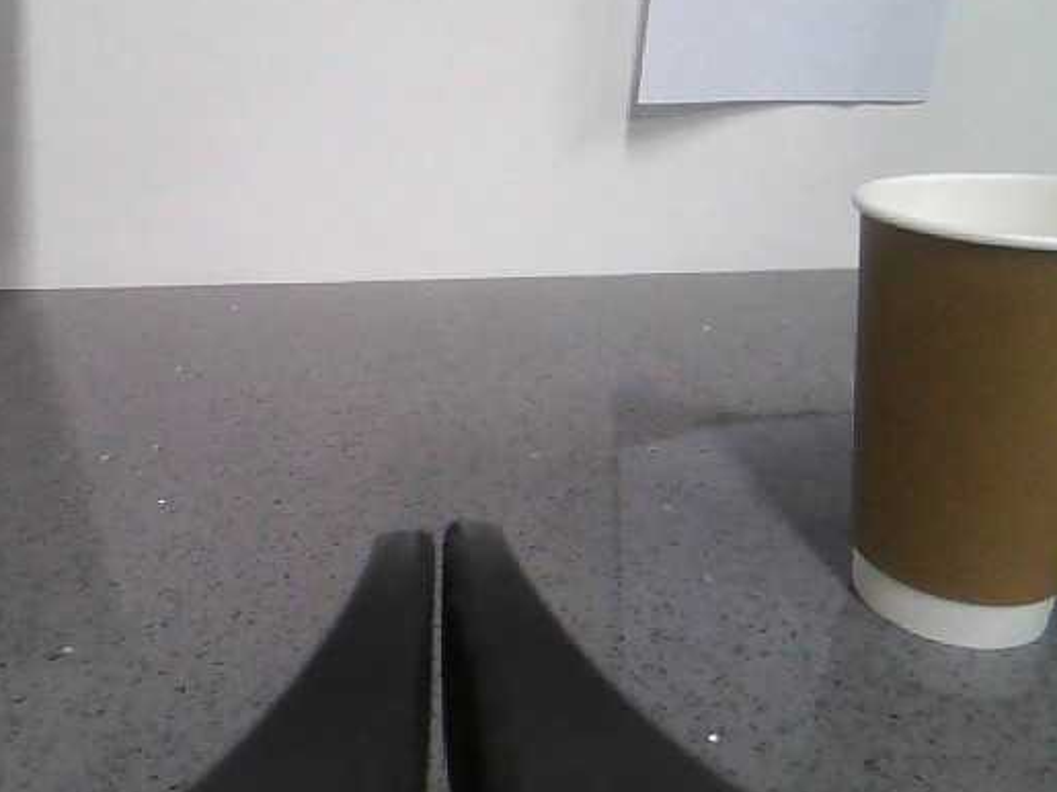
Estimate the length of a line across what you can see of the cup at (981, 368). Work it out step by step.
Actual span ≈ 14.9 cm
Edges: (980, 647), (982, 175)
Span in the image = √((982 - 980)² + (647 - 175)²) = 472 px
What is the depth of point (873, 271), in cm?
30.1
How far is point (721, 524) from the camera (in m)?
0.379
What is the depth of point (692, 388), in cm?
50.5
